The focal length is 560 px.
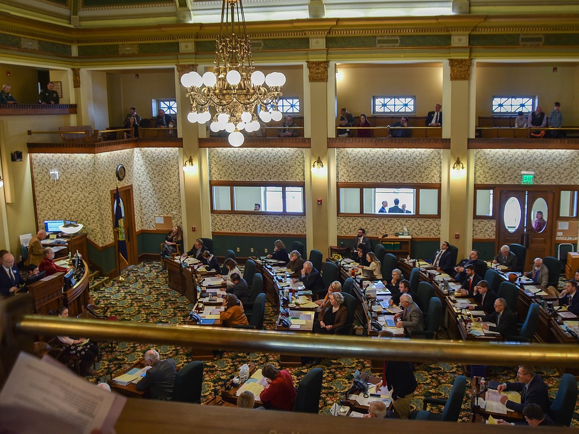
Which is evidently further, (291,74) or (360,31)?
(291,74)

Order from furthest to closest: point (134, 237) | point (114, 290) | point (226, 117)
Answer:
1. point (134, 237)
2. point (114, 290)
3. point (226, 117)

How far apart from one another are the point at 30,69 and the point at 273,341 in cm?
1712

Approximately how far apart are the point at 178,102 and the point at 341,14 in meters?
5.19

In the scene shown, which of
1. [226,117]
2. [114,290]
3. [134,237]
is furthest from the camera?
[134,237]

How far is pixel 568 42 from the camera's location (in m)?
14.5

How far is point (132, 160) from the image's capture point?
17159 mm

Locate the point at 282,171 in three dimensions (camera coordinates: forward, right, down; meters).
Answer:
(16.53, -0.20, -1.35)

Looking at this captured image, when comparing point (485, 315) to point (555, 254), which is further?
point (555, 254)

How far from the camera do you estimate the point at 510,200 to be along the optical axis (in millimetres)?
15614

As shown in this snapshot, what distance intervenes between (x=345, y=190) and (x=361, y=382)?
9801 millimetres

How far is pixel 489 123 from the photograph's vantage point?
56.1ft

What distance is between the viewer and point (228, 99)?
9.00 m

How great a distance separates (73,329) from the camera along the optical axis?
180 centimetres

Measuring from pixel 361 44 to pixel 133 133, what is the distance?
739 centimetres

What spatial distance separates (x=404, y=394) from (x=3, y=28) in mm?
12624

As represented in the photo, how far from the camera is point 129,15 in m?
16.2

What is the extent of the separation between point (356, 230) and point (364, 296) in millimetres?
5819

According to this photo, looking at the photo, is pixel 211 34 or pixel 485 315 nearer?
pixel 485 315

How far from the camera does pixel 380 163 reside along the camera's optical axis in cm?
1606

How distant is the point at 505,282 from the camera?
10.4 meters

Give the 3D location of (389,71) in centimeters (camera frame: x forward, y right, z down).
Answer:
(1753, 312, -456)

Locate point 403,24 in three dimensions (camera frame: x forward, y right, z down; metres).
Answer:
(14.63, 2.98, -5.04)
